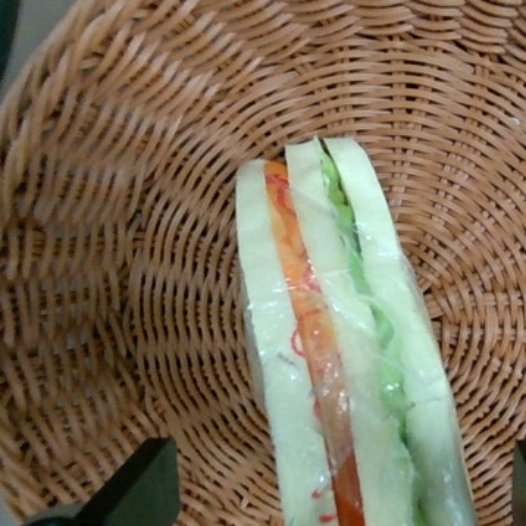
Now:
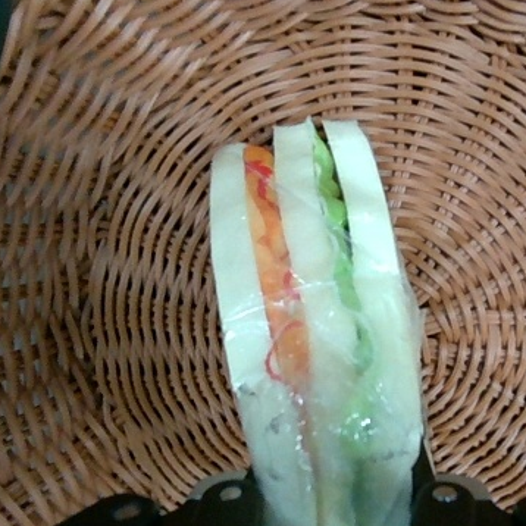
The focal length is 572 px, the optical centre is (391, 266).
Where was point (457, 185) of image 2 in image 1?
[450, 183]
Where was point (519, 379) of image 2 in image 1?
[516, 354]
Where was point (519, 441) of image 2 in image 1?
[519, 411]
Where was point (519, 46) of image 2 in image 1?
[499, 55]
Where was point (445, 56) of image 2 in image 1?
[434, 69]
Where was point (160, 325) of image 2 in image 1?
[193, 322]
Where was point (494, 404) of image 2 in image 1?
[495, 378]
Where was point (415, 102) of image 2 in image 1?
[409, 111]
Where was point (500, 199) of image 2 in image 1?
[489, 193]
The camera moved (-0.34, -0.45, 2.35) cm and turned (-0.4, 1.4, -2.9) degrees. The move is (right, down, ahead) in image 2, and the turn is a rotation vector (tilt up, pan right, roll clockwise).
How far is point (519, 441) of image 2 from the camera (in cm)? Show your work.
Match in image 1: (519, 411)
Lens distortion: small
With the camera's turn undone = (519, 411) rotated by (0.4, -1.4, 2.9) degrees = (497, 412)
Parallax in y = 412 - 441 = -29 px
Pixels from centre = 412 - 266 = 146 px
Depth = (focal length · move down - pixels from centre · move ahead) / parallax = (572 · (-0.45) - 146 · 2.35) / (-29) = (-257.4 - 343.1) / (-29) = -600.5 / (-29) = 20.7 cm
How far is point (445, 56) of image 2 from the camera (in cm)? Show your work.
Match in image 1: (434, 69)
Lens distortion: small
With the camera's turn undone = (434, 69) rotated by (0.4, -1.4, 2.9) degrees = (430, 67)
Parallax in x = 430 - 445 = -15 px
Pixels from centre = 430 - 391 = 39 px
Depth = (focal length · move right - pixels from centre · move ahead) / parallax = (572 · (-0.34) - 39 · 2.35) / (-15) = (-194.48 - 91.65) / (-15) = -286.13 / (-15) = 19.1 cm
